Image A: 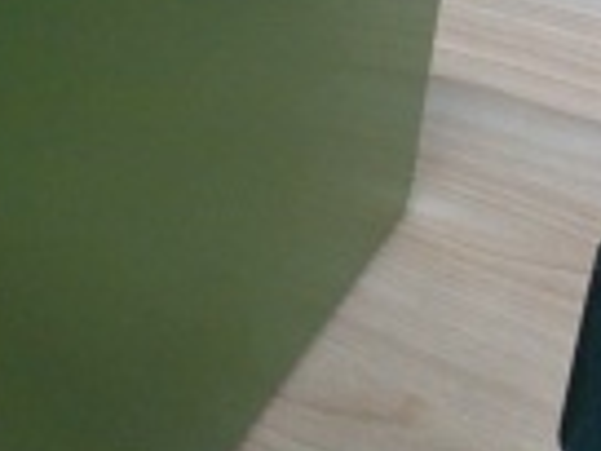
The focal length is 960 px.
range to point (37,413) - 11.0 cm
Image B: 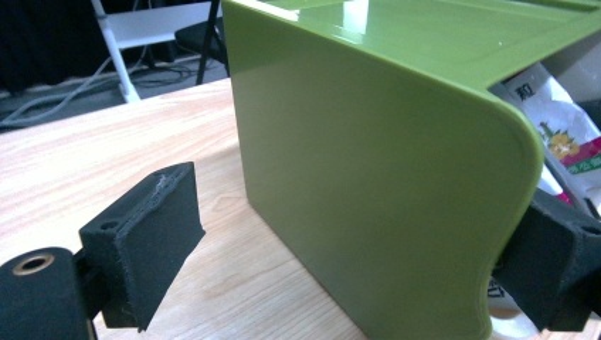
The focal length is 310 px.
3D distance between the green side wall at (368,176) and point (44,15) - 199.9 cm
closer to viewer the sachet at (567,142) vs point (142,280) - point (142,280)
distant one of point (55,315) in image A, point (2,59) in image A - point (55,315) in image A
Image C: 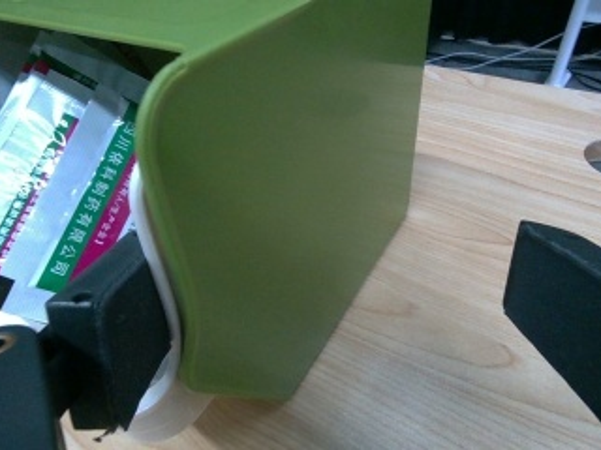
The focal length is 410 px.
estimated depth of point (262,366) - 12.1 cm
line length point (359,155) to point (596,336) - 8.7 cm
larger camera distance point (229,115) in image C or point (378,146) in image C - point (378,146) in image C
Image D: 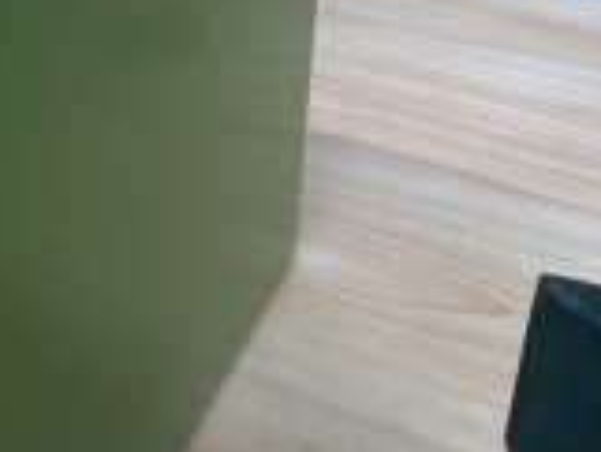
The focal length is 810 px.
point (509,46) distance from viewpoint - 31.6 cm
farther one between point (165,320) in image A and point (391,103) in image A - point (391,103) in image A
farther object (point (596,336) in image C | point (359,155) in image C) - point (359,155) in image C
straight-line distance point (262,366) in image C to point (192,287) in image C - 5.4 cm
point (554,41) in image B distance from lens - 9.1 cm
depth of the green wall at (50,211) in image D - 9.3 cm
